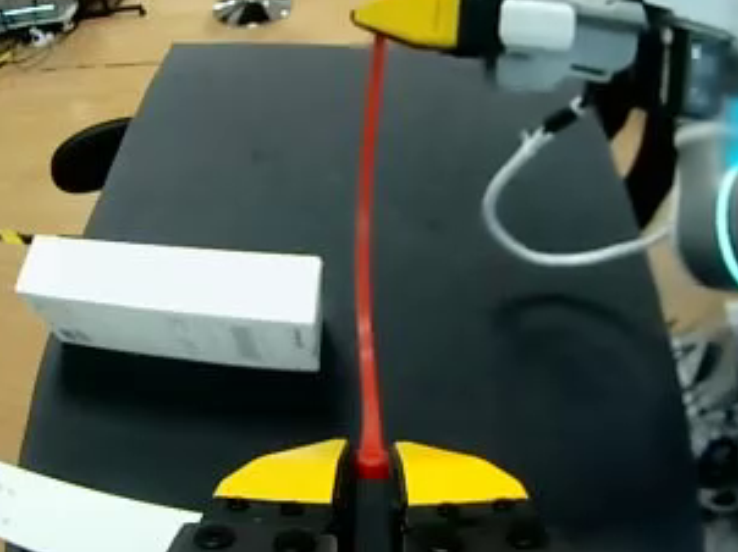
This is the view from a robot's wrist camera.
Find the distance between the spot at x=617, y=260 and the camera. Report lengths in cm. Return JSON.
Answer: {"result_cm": 58.1}
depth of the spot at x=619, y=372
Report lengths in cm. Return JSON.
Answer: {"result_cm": 50.6}
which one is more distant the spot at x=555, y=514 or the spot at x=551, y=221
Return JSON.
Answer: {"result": "spot at x=551, y=221"}
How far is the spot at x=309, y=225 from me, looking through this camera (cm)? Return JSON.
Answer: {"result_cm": 58.1}
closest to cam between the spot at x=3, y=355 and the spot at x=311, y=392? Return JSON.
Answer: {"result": "spot at x=311, y=392"}
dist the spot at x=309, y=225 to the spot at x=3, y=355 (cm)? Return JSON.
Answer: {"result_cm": 124.5}
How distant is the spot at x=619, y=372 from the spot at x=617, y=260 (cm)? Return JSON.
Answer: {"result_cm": 14.9}
